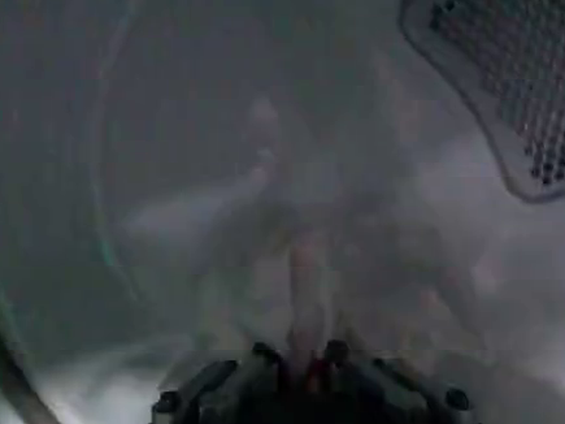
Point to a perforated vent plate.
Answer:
(559,66)

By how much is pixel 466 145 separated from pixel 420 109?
0.02m

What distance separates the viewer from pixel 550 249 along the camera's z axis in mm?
151

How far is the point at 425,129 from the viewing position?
0.499ft

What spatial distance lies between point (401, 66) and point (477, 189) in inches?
1.99

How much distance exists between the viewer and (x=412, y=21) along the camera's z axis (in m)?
0.15

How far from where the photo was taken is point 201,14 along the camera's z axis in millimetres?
148

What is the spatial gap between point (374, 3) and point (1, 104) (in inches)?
5.66

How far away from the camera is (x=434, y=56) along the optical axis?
0.15m

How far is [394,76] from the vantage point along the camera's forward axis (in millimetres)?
151

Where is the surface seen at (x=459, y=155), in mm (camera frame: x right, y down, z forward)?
(62, -20, 152)

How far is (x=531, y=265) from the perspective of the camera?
15.3cm

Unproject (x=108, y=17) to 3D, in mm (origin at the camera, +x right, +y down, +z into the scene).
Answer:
(-62, -69, 152)

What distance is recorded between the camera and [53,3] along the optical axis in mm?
151

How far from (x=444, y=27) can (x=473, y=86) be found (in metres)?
0.02
